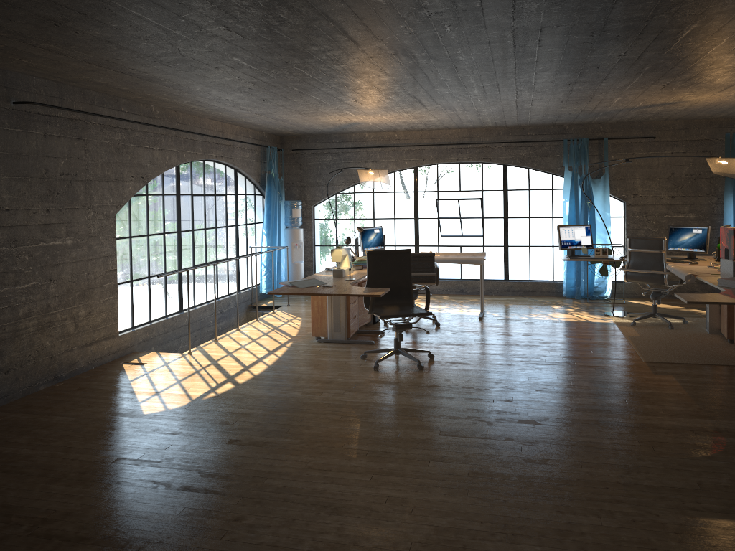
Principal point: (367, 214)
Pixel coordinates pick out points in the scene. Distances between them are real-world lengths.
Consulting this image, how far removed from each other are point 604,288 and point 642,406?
4706mm

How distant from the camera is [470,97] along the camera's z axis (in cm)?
648

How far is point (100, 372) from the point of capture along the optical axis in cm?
558

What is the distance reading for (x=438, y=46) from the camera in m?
4.25

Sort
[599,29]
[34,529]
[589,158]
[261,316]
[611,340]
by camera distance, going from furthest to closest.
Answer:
[589,158] > [261,316] > [611,340] > [599,29] > [34,529]

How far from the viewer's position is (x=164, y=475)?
3.48 metres

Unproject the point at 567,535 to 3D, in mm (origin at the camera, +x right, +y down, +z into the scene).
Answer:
(885, 1424, 2805)

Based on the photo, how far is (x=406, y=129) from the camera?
9.53 m

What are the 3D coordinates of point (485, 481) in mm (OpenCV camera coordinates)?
(624, 1413, 3350)

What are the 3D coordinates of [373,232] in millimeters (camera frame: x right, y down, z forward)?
(79, 234, 8184)

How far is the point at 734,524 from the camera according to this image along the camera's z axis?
2.88m

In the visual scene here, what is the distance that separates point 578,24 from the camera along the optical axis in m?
3.76

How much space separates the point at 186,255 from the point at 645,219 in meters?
26.6

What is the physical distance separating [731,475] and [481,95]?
158 inches

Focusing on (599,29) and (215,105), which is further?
(215,105)

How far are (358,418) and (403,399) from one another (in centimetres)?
52

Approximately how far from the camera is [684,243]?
23.8ft

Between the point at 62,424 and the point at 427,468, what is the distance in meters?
2.53

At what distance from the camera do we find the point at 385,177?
7.93 metres

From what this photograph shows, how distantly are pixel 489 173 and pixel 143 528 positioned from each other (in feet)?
67.4

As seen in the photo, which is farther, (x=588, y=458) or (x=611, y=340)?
(x=611, y=340)

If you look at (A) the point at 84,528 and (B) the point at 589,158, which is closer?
(A) the point at 84,528

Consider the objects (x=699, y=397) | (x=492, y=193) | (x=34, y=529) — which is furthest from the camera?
(x=492, y=193)
